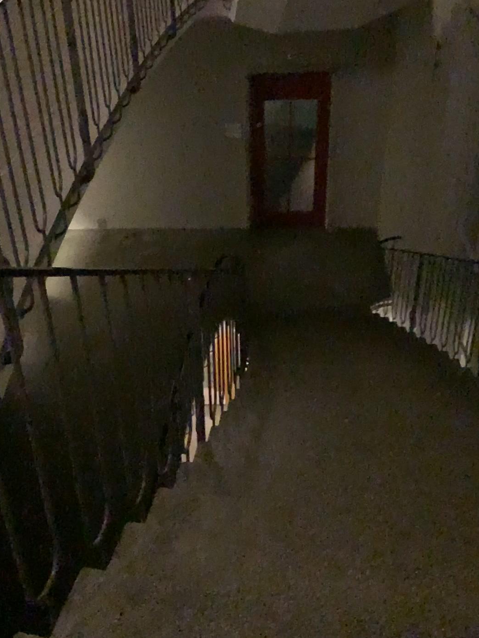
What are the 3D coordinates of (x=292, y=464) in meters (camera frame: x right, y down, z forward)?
(0.21, 0.58, 2.96)

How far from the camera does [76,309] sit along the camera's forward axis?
212 cm

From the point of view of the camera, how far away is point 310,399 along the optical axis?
4.24 metres

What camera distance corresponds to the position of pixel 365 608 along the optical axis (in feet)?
5.87

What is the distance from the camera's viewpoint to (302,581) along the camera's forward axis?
6.33 feet

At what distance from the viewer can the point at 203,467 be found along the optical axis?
2.84 metres

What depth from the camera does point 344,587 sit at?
190 cm

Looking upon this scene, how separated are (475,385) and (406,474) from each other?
1.92 meters

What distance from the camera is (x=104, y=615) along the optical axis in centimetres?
168

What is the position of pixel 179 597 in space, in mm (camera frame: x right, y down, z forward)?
(-147, 680, 1806)

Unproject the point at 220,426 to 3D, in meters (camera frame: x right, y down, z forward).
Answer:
(-0.09, 0.52, 3.52)

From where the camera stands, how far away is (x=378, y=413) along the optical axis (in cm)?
393

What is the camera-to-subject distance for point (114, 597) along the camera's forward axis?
1.76 metres
